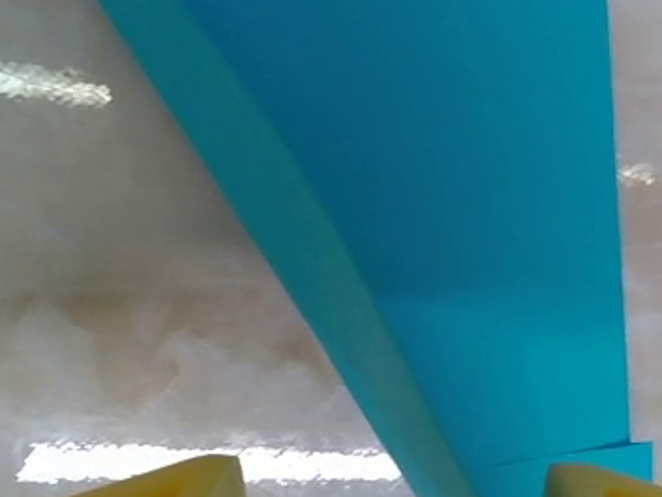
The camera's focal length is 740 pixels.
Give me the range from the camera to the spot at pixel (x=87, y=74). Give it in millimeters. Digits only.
111

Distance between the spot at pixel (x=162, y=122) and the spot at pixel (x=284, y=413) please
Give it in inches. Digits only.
2.1

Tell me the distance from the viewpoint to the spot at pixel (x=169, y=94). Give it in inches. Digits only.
4.4

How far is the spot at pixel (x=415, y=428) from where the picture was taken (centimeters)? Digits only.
13.0

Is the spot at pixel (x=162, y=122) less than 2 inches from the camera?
No

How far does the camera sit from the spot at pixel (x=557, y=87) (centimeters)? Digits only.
11.6

